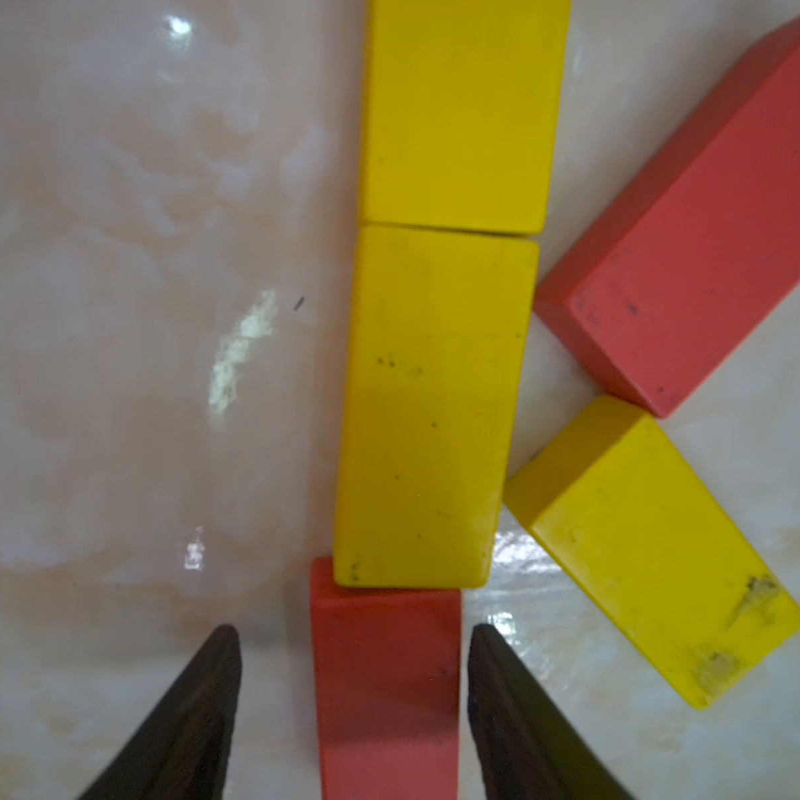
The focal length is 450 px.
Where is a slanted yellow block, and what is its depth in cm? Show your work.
Location: (461, 59)
Endpoints: (364, 104), (556, 117)
Size in pixels = √((556 - 364)² + (117 - 104)²) = 192 px
True size ≈ 3.0 cm
Distance from the camera = focal length × true size / size in pixels = 450 × 3.0 / 192 = 7.0 cm
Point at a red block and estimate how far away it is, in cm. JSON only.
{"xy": [799, 140], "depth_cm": 7.3}
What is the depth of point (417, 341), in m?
0.075
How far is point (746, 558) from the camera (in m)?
0.090
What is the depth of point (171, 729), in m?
0.066
